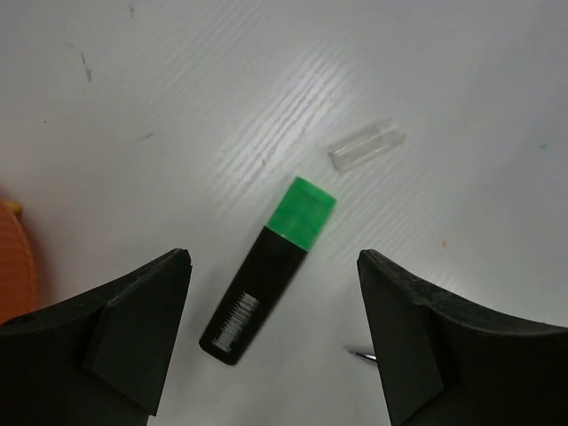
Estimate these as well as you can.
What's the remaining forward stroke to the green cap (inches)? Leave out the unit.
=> 1.2
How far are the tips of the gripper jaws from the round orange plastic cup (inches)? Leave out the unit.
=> 4.8
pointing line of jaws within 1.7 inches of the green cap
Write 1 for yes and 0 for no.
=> 1
